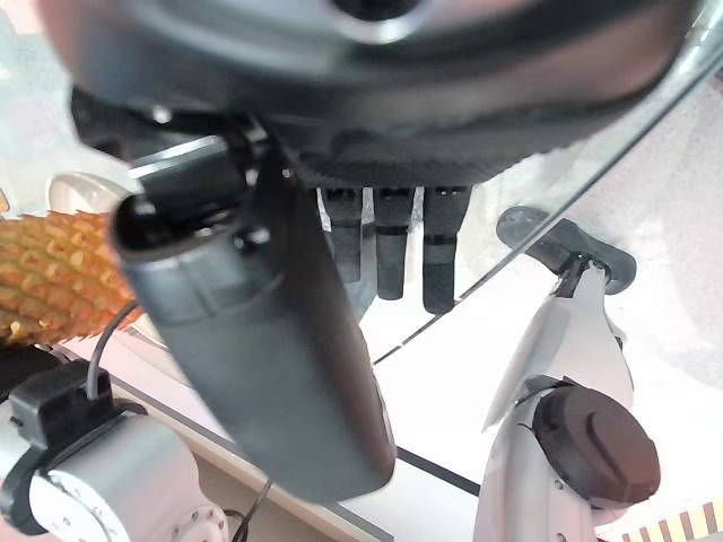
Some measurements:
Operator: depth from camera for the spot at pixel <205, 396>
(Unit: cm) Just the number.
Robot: 6.5
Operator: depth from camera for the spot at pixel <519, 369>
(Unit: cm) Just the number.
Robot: 30.9
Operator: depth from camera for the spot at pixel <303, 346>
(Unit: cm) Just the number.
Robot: 6.1
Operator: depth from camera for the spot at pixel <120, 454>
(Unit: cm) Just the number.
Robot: 19.8
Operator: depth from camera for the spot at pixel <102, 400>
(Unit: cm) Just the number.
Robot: 21.3
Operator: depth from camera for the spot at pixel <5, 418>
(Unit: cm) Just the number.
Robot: 19.4
